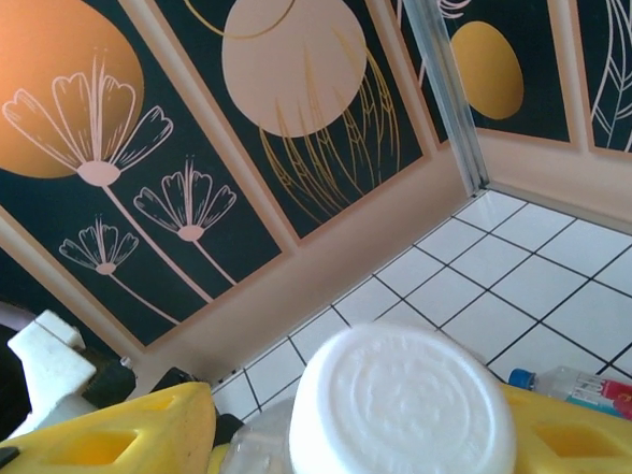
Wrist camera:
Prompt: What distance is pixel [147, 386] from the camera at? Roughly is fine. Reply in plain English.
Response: The distance from the camera to pixel [147, 386] is 32 inches.

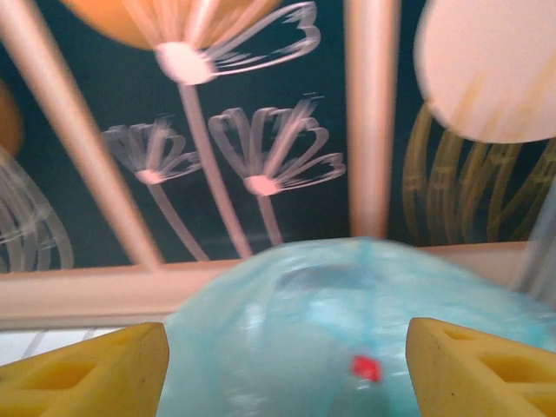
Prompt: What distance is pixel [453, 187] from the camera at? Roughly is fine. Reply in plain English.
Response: The distance from the camera to pixel [453, 187] is 17 inches.

